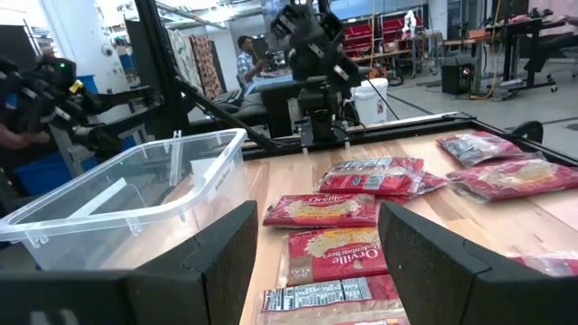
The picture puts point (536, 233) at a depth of 0.354 metres.
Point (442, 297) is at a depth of 0.066 metres.
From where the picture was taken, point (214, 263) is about 0.063 metres away.
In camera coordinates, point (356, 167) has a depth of 0.547 metres.
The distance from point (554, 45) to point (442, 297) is 5.570 metres.
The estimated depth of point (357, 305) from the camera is 0.250 metres.
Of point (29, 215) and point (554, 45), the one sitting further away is point (554, 45).
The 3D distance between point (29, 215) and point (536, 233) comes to 0.573 metres.
